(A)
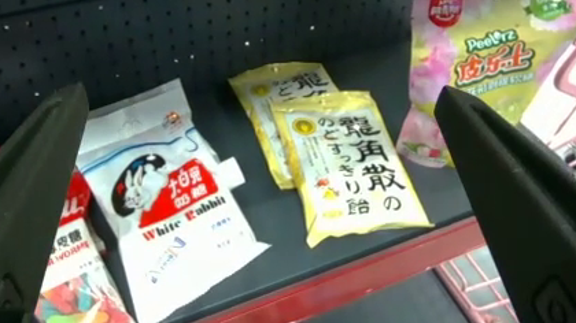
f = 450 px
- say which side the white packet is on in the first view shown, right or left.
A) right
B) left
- B) left
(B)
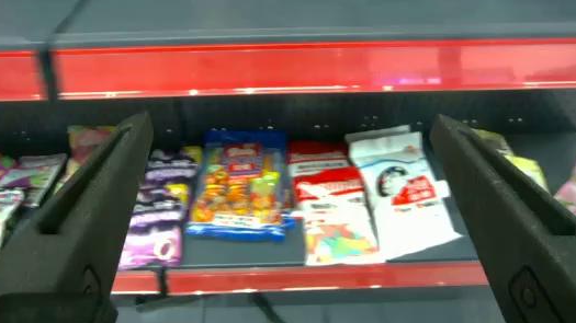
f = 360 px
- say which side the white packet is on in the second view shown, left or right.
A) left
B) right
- B) right
